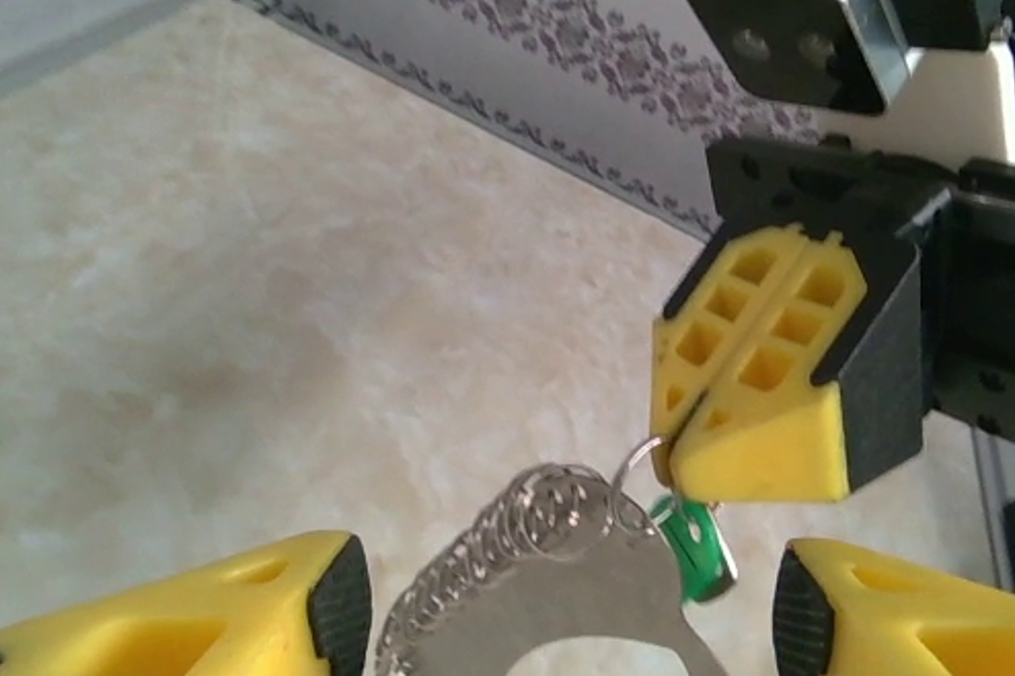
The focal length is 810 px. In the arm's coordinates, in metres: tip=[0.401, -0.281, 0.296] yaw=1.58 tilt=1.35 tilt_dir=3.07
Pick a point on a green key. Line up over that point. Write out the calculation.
Green key: pixel (697, 553)
Spot straight below the gripper: below the picture
Offset right in the picture ≈ 0.054 m
Offset up in the picture ≈ 0.052 m
Picture right, in the arm's axes = (cos(yaw), sin(yaw)) = (cos(1.58), sin(1.58)) = (-0.009, 1.000)
Picture up, in the arm's axes = (-sin(yaw), cos(yaw)) = (-1.000, -0.009)
Move = offset right * picture right + offset up * picture up = 0.054 * (-0.009, 1.000) + 0.052 * (-1.000, -0.009) = (-0.052, 0.054) m
Target = tip + move = (0.401, -0.281) + (-0.052, 0.054) = (0.349, -0.227) m
Distance to move = sqrt((-0.052)^2 + 0.054^2) = 0.075 m
Already lined up (within 0.02 m)? 0.075 >= 0.02, so no
